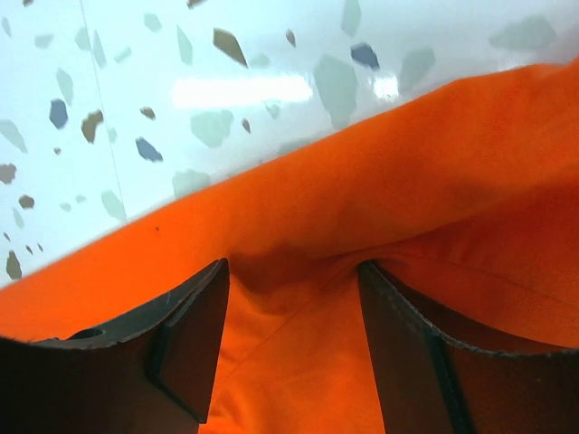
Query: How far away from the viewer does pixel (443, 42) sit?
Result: 0.116 m, roughly.
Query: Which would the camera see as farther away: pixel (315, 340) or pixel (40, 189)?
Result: Looks like pixel (40, 189).
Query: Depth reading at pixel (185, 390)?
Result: I'd estimate 0.090 m.
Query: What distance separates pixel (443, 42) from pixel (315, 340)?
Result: My estimate is 0.126 m.
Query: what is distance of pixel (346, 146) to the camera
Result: Around 0.132 m.
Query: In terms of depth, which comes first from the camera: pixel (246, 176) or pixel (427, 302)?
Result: Pixel (427, 302) is closer to the camera.
